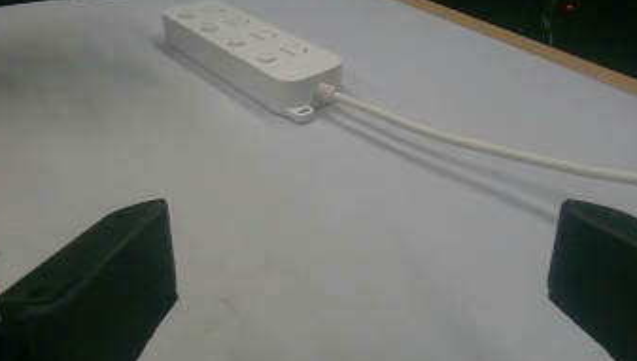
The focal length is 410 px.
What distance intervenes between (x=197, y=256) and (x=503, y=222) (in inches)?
6.95

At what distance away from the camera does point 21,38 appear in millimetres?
401

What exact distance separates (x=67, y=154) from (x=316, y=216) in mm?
172

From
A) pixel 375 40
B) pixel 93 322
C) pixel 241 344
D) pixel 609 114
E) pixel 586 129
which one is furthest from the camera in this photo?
pixel 375 40

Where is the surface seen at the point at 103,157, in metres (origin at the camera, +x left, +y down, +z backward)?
(0.142, -0.015, -0.268)

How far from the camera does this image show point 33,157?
263 mm

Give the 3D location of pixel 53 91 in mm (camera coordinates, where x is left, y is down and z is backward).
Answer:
(213, -71, -328)

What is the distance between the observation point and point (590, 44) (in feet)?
5.06

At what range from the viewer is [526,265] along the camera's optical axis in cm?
21.9

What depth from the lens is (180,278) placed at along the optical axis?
199mm

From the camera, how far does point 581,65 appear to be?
18.10 inches

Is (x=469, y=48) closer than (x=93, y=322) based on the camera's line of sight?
No

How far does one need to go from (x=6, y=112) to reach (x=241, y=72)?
0.17m

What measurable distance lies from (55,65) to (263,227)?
0.28 metres

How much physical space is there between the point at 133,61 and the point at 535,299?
37.1 cm

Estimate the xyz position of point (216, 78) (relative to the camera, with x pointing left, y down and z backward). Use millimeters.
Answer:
(90, -90, -363)

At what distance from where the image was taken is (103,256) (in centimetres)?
6.8

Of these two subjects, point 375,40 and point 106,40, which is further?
point 375,40

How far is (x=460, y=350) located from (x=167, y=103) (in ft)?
0.89

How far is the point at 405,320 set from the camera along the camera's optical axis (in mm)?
189

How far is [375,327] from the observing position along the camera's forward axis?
0.18 m

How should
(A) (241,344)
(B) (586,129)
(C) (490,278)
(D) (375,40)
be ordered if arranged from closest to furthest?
(A) (241,344) → (C) (490,278) → (B) (586,129) → (D) (375,40)

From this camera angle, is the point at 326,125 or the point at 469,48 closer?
the point at 326,125
